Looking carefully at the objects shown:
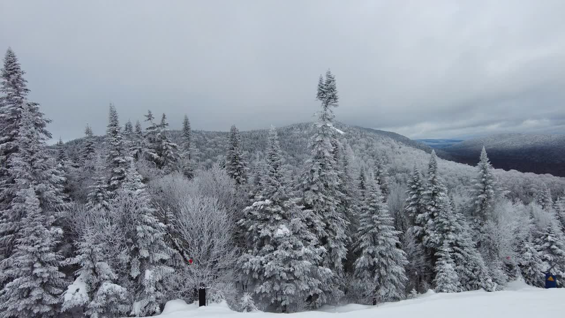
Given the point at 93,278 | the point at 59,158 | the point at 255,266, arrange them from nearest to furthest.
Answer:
the point at 93,278 < the point at 255,266 < the point at 59,158

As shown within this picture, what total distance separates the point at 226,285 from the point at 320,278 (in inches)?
290

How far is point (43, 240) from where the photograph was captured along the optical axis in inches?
551

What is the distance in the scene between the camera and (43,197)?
52.7 feet

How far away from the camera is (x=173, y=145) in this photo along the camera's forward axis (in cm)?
3381

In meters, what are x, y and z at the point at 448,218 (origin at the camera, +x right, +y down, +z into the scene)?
(17.16, 6.18, 26.20)

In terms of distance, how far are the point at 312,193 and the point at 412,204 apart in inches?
628

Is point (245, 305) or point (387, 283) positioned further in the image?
point (387, 283)

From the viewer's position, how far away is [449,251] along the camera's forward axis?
25.1 m

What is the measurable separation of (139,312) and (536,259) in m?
41.9

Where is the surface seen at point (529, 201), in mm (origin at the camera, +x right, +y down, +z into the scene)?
(69645, 12012, 71562)

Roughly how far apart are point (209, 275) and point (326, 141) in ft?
43.7

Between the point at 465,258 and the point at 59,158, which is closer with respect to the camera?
the point at 465,258

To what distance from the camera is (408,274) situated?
29266 millimetres

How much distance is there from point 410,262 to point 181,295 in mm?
23866

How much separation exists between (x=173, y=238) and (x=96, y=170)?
37.0 ft

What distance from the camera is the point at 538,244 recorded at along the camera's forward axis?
32156 mm

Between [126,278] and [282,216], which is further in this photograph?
[282,216]

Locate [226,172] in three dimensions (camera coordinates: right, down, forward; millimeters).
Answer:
(-7104, 1699, 32031)

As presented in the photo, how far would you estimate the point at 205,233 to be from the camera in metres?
17.9

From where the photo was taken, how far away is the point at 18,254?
46.3 feet

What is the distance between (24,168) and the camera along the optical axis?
15.5 meters

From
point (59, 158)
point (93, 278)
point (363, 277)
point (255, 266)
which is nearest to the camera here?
point (93, 278)
